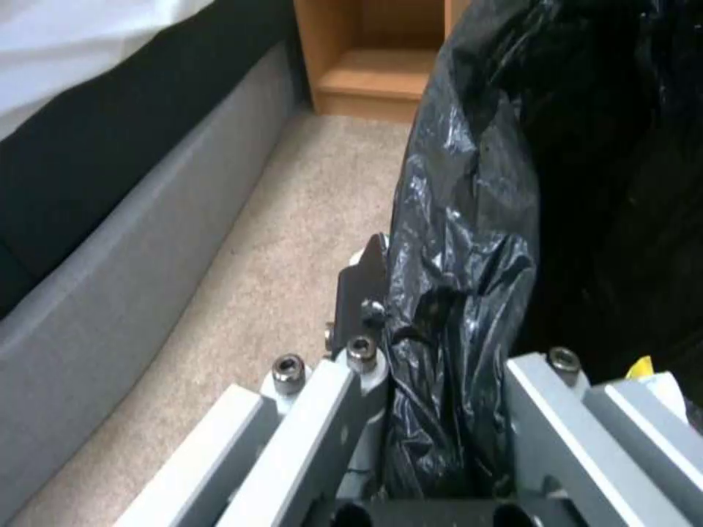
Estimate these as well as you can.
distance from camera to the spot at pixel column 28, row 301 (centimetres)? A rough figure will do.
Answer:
46
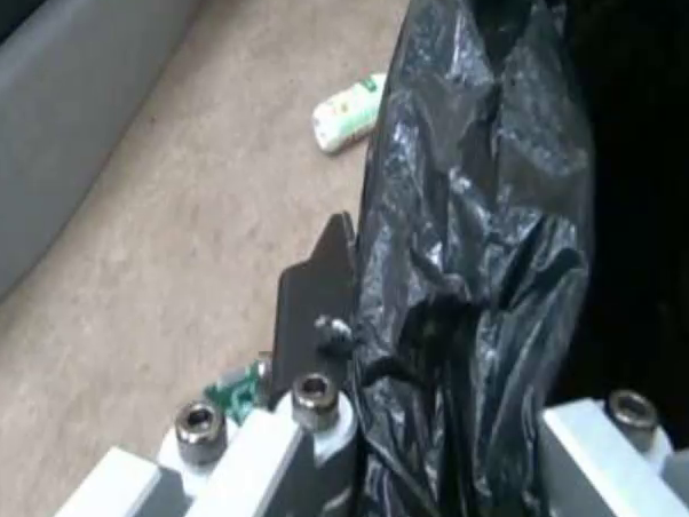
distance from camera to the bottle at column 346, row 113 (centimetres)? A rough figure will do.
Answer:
71
